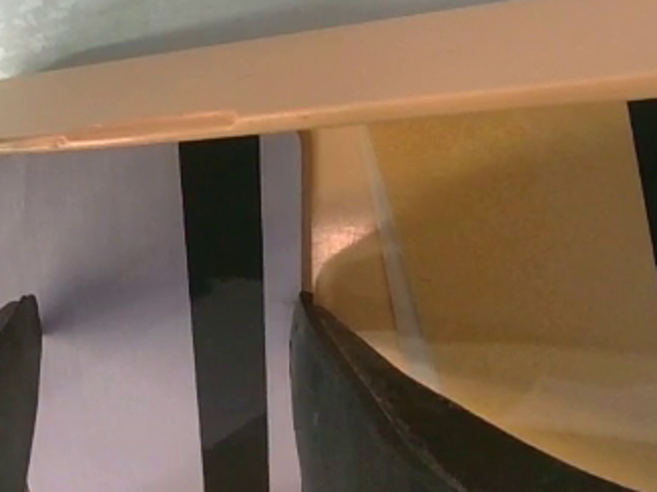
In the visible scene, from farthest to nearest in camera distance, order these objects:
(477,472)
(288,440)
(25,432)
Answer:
(288,440) > (25,432) > (477,472)

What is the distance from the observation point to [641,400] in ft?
0.454

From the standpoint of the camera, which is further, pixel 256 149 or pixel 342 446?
pixel 256 149

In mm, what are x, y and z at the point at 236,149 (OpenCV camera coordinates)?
(-15, -16, 140)

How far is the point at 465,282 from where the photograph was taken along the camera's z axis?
141 mm

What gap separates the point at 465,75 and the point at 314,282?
0.070 metres

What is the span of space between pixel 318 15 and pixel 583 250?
0.169 ft

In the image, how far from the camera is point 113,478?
0.569 ft

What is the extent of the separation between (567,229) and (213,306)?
60 millimetres

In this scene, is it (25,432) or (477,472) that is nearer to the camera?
(477,472)

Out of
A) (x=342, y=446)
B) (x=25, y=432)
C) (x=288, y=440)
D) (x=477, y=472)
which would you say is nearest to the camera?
(x=477, y=472)

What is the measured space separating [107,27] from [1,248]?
0.161 ft

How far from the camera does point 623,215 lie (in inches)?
4.97

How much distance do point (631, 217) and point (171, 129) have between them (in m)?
0.065

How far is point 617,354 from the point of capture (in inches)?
5.36

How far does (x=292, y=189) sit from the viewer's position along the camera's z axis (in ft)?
0.466

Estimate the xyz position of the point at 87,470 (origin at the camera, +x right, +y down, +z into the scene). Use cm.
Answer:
(-5.0, 4.6, 17.4)

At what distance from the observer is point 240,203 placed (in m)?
0.144

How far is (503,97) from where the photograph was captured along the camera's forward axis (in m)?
0.081

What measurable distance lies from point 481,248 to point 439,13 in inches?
1.52

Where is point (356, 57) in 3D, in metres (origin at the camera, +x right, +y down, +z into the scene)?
(0.003, -0.023, 0.106)

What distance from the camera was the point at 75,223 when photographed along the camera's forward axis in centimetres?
15.5

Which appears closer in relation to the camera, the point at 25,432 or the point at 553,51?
the point at 553,51
